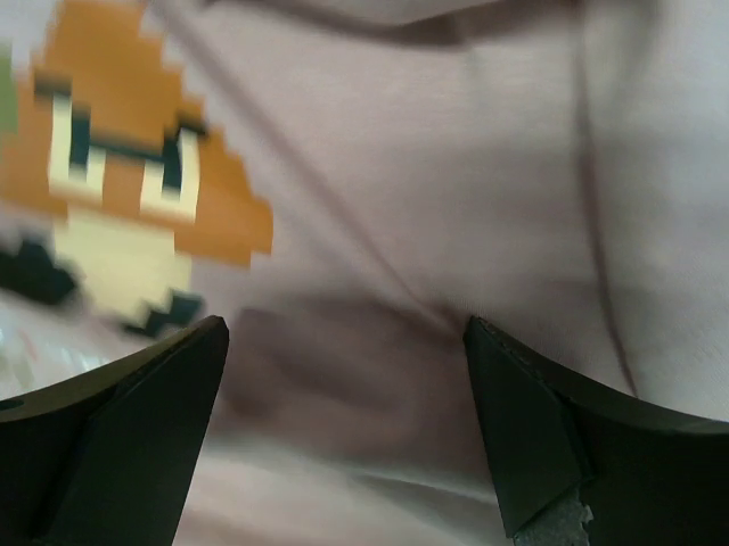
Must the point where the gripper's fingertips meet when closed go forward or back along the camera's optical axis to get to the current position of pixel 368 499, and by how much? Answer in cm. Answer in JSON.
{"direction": "forward", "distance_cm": 2.4}

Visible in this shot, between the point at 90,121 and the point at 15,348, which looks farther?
the point at 15,348

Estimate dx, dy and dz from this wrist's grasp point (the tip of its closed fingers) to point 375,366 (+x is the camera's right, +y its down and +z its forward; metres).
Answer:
(0.010, 0.014, 0.007)

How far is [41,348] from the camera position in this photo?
0.177 meters

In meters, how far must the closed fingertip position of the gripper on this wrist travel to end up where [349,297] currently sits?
0.011

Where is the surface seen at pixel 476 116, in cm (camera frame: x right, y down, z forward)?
(3.2, -4.7, 12.9)

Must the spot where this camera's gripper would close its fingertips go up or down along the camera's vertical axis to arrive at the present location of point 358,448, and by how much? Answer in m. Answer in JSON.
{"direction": "down", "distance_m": 0.047}

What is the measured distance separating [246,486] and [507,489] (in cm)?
11.5

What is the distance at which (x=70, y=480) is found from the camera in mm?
71

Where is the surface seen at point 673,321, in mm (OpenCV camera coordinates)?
(96, 13, 137)

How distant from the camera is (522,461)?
3.93 inches

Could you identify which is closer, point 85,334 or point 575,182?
point 575,182

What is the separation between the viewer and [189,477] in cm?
12.0

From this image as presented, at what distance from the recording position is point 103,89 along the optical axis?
0.460 feet

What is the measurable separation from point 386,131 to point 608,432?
0.101 m

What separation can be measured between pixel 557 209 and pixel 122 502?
0.132 metres

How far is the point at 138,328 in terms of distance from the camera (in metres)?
0.166

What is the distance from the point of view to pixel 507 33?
121 millimetres

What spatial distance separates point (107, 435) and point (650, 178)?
0.488 ft

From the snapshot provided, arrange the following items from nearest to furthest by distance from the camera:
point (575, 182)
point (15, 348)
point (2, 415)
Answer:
point (2, 415) < point (575, 182) < point (15, 348)

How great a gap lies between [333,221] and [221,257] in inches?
1.62

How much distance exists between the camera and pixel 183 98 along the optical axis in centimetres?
13.8

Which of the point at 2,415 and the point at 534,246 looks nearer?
the point at 2,415

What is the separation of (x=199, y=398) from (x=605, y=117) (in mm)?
139

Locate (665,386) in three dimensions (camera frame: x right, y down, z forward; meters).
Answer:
(0.098, 0.035, 0.143)

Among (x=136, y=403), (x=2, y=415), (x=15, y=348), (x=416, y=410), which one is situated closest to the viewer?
(x=2, y=415)

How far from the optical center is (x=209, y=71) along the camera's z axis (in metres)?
0.135
